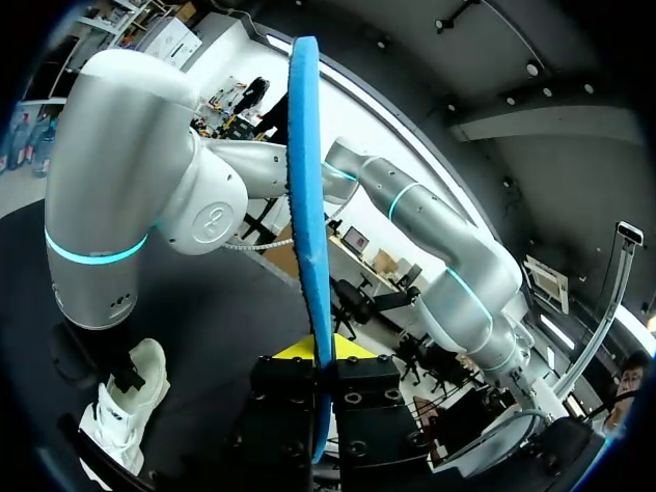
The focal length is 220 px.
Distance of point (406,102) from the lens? about 2.4 m
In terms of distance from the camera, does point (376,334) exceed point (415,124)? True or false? true
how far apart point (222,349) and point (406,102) about 3.3 m
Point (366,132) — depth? about 2.9 m
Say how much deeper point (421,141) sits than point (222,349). about 2.1 m
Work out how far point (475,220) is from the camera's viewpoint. about 3.1 m
